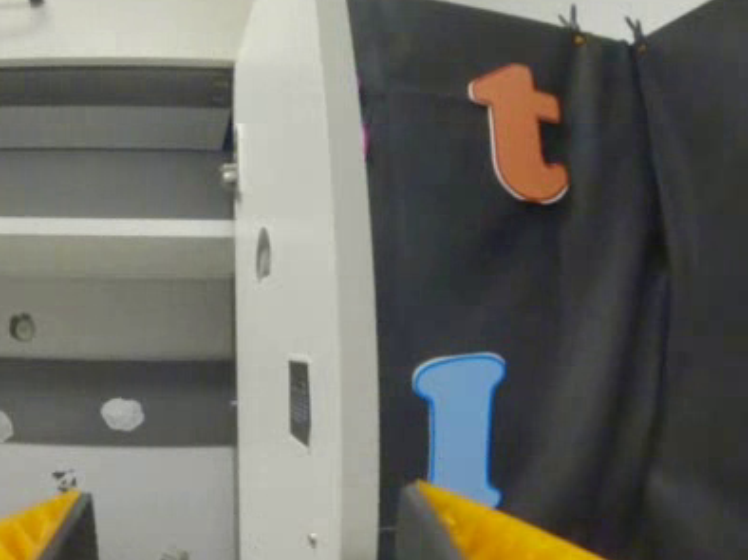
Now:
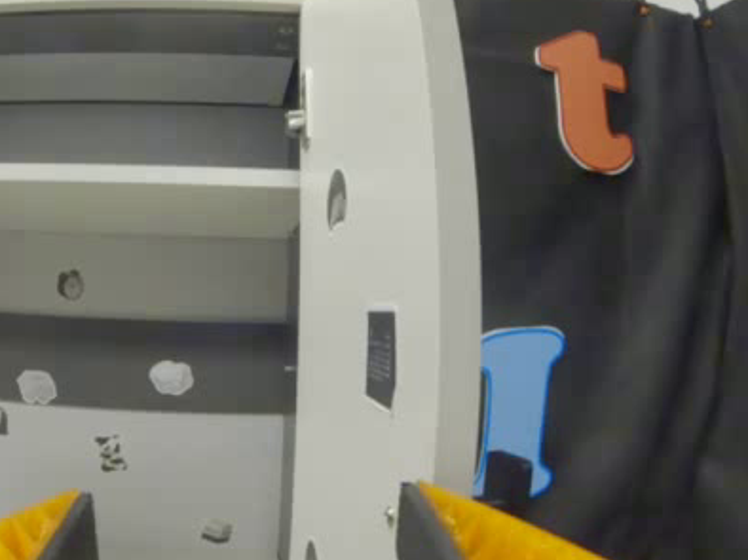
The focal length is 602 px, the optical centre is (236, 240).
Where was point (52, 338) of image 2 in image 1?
[5, 379]
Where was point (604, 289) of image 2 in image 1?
[545, 313]
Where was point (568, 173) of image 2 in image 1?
[503, 205]
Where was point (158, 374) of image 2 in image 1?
[109, 411]
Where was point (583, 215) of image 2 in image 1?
[520, 243]
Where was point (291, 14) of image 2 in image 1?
[225, 68]
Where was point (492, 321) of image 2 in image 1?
[424, 353]
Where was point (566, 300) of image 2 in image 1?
[506, 327]
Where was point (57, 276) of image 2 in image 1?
[9, 319]
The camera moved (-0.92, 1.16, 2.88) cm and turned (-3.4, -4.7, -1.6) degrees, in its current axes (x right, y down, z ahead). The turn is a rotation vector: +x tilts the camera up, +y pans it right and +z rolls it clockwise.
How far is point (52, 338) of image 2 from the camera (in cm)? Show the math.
Match in image 1: (5, 379)
Lens distortion: too large to triangulate
Depth by eye ≈ 69.9 cm
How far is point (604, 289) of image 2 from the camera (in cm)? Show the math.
Match in image 1: (545, 313)
Lens distortion: too large to triangulate
Depth by eye ≈ 73.9 cm
